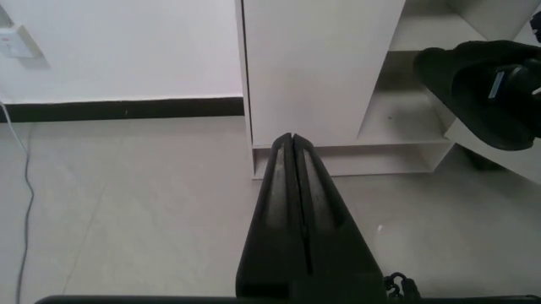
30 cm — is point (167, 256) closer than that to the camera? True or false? False
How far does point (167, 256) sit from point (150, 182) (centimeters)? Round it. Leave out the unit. 16
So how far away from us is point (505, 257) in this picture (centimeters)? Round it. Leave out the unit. 48
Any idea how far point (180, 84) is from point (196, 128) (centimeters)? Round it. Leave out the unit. 10
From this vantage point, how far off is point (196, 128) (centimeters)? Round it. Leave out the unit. 62
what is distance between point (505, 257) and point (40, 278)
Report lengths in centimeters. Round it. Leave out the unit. 79
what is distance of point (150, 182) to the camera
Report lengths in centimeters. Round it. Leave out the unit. 54
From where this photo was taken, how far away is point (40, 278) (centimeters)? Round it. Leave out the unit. 44
